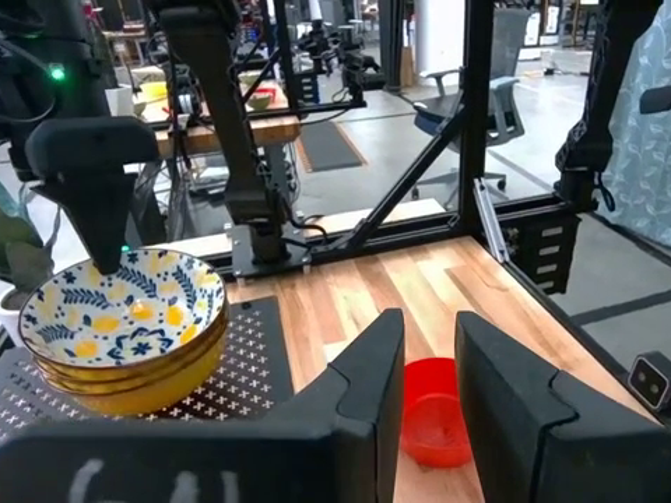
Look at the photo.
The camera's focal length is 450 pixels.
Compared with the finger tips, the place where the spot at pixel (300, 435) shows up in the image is lower.
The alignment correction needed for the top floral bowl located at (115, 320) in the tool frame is 0.22 m to the left and 0.11 m down.
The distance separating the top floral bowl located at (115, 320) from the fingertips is 0.32 m.
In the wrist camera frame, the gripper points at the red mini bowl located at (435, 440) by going down.
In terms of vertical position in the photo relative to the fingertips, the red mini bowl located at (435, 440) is further down.
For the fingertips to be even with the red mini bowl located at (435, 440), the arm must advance 0.28 m.
